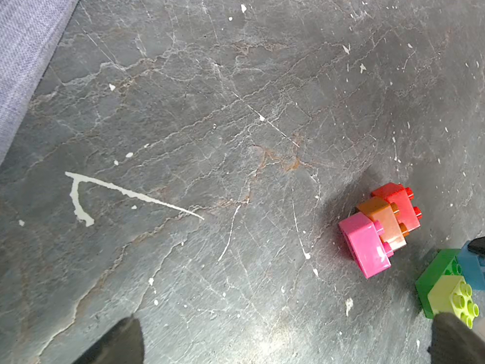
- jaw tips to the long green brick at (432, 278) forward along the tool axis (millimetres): 151
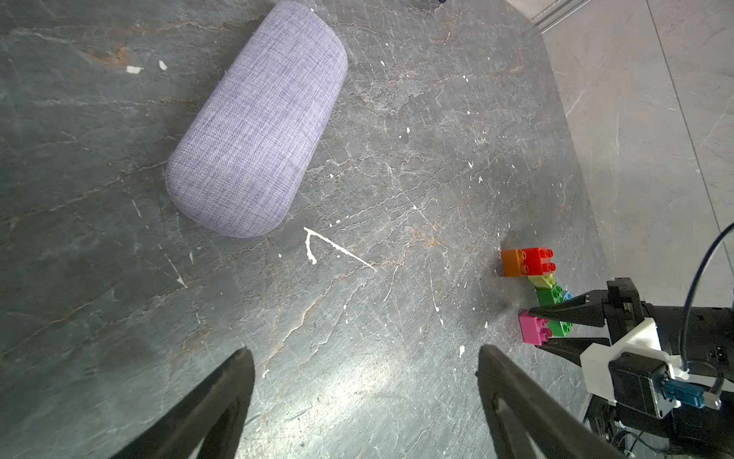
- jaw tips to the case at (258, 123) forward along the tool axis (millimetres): 81
